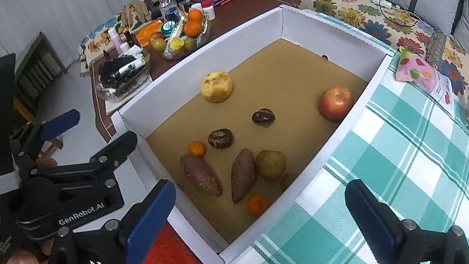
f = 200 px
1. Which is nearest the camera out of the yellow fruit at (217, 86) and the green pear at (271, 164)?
green pear
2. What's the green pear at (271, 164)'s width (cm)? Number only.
4.7
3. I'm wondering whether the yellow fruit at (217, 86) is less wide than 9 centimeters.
yes
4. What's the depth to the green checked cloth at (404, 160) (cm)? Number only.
31.6
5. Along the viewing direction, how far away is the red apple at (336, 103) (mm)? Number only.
337
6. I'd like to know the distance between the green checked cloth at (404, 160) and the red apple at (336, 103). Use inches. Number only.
7.2
